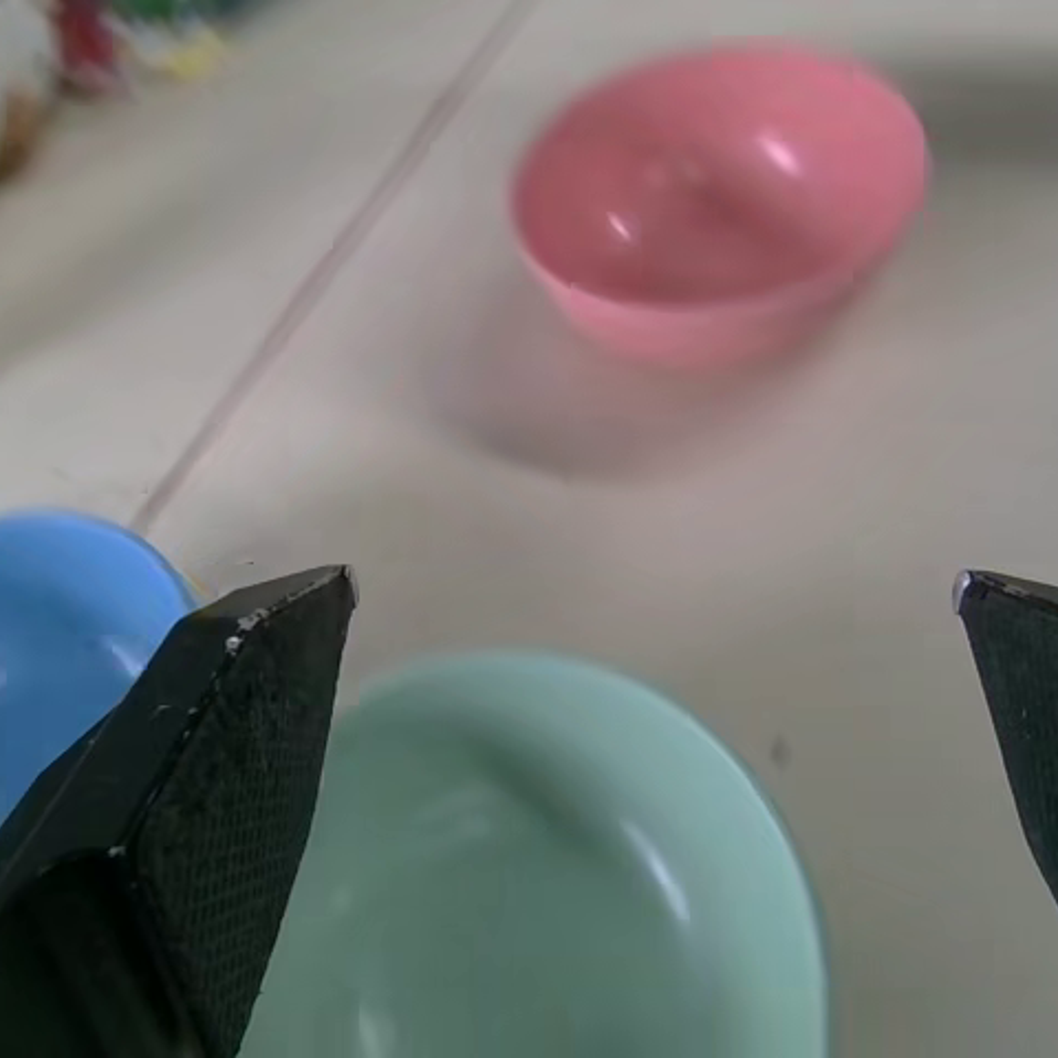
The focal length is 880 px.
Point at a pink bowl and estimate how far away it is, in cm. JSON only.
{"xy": [706, 203], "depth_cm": 30.7}
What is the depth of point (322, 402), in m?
0.299
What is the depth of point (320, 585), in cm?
9.2
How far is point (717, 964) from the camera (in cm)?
16.7
